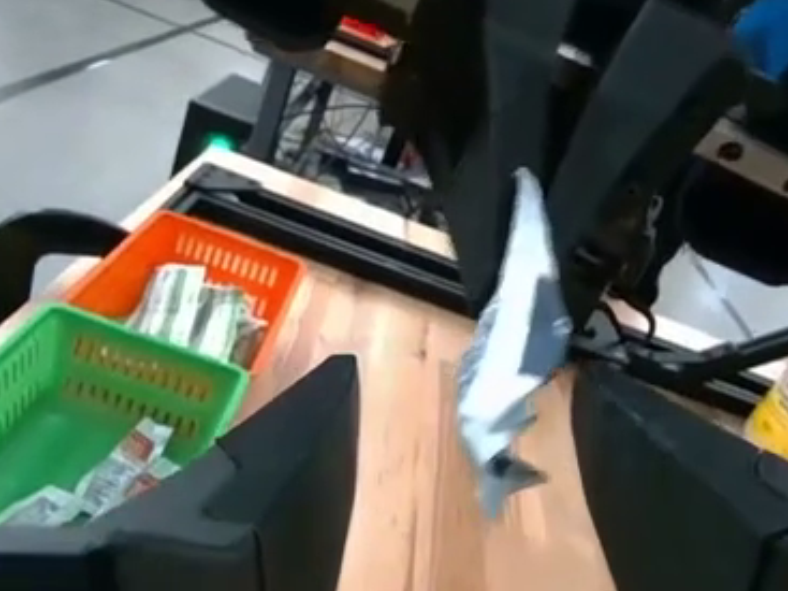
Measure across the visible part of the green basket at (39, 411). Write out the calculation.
True size ≈ 7.3 cm
Edge pixels: (8, 340), (51, 484)
Size in pixels = √((51 - 8)² + (484 - 340)²) = 150 px
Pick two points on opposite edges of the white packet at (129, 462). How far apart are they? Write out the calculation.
True size ≈ 5.9 cm
Edge pixels: (81, 509), (166, 427)
Size in pixels = √((166 - 81)² + (509 - 427)²) = 118 px
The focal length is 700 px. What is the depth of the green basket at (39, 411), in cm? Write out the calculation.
Distance = focal length × true size / size in pixels = 700 × 7.3 / 150 = 34.1 cm
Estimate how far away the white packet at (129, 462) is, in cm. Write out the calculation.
Distance = focal length × true size / size in pixels = 700 × 5.9 / 118 = 35.0 cm
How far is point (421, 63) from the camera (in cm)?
16.4
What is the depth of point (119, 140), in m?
2.74
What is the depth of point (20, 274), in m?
0.46
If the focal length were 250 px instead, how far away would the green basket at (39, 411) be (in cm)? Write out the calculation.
Distance = focal length × true size / size in pixels = 250 × 7.3 / 150 = 12.2 cm
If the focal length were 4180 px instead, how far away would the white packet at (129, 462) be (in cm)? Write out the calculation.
Distance = focal length × true size / size in pixels = 4180 × 5.9 / 118 = 209.0 cm
